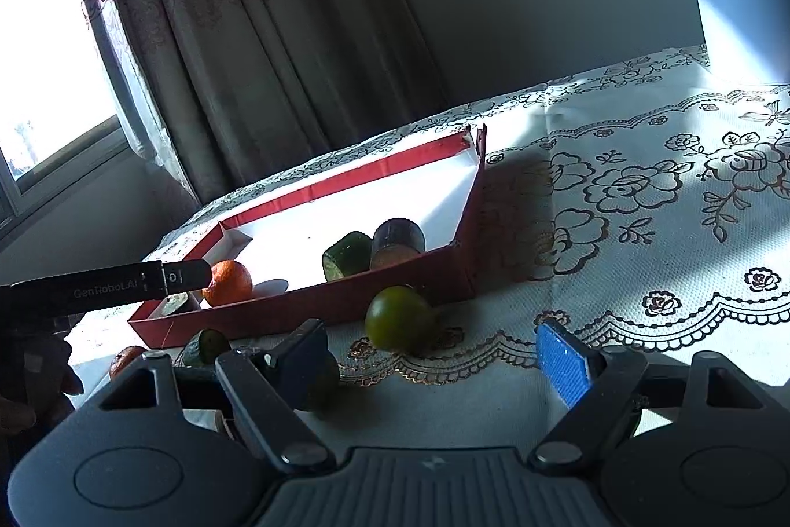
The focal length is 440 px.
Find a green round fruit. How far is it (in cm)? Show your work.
Position in the image: (399, 317)
Endpoints: (365, 316), (435, 321)
Span in the image = √((435 − 365)² + (321 − 316)²) = 70 px
Physical span ≈ 3.5 cm
Depth = focal length × physical span ÷ span in the image = 440 × 3.5 ÷ 70 = 22.0 cm
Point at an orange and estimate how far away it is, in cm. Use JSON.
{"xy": [232, 285], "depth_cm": 31.9}
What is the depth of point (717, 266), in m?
0.178
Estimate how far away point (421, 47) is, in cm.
131.6
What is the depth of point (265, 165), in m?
0.928
